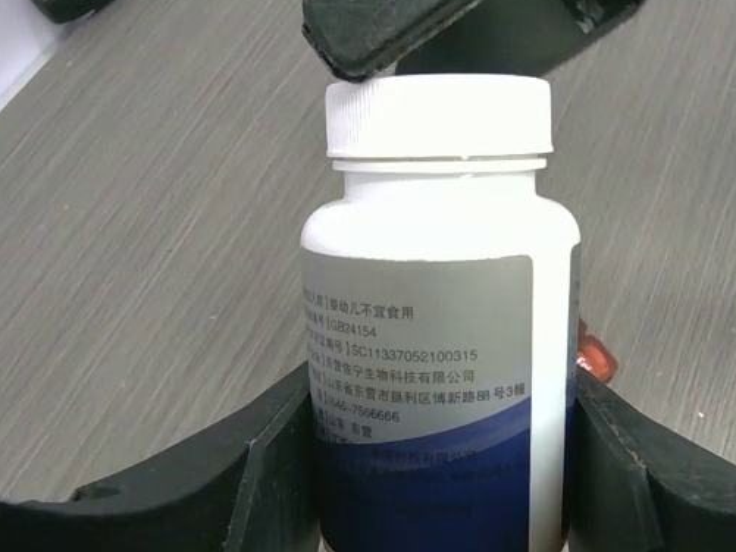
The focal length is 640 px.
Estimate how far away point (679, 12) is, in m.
0.52
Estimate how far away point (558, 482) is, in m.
0.11
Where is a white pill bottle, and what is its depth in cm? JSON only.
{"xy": [442, 250], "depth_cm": 9.4}
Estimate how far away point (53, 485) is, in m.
0.38
